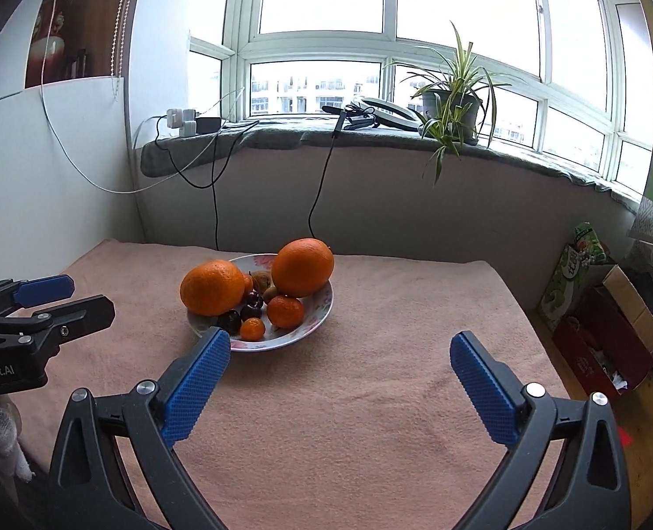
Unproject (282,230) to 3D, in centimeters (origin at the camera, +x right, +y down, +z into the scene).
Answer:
(-9.5, -7.3, 57.4)

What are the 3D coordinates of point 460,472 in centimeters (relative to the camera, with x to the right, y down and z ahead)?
(10.6, 17.1, 15.1)

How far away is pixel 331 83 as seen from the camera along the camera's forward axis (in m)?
1.063

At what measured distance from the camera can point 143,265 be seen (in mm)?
406

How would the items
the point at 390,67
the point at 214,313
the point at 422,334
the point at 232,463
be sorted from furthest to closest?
1. the point at 390,67
2. the point at 422,334
3. the point at 214,313
4. the point at 232,463

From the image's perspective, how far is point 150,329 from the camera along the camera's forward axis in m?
0.286

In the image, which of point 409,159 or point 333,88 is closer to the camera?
point 409,159

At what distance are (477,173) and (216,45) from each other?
1060 millimetres

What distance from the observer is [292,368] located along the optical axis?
25.8cm

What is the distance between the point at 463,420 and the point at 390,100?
4.099ft

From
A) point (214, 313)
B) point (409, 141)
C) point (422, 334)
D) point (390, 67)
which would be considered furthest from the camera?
point (390, 67)

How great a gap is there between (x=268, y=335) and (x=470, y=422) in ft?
0.754

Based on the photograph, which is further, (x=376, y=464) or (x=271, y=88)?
(x=271, y=88)

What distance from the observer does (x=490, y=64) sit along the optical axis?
2.848 ft

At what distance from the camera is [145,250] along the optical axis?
453 mm

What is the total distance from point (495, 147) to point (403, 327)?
477 millimetres

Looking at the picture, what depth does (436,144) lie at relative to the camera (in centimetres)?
46.5

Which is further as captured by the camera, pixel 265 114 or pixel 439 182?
pixel 265 114

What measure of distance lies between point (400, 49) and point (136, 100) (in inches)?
42.10

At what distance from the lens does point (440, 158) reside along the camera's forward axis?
0.375 meters

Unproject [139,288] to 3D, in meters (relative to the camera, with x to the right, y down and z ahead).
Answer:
(-0.296, 0.039, 0.355)

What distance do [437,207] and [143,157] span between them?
0.696m

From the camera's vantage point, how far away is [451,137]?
35.9 centimetres
